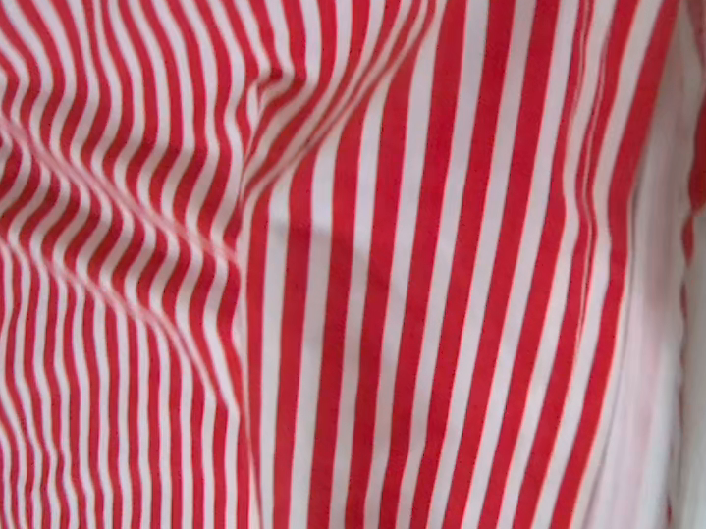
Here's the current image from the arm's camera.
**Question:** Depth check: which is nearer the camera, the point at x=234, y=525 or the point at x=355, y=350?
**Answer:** point at x=355, y=350

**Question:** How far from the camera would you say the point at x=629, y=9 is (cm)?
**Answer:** 11.6

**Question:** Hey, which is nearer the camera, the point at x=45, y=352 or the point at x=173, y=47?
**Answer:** point at x=173, y=47

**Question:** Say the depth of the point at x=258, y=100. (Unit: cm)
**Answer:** 17.6

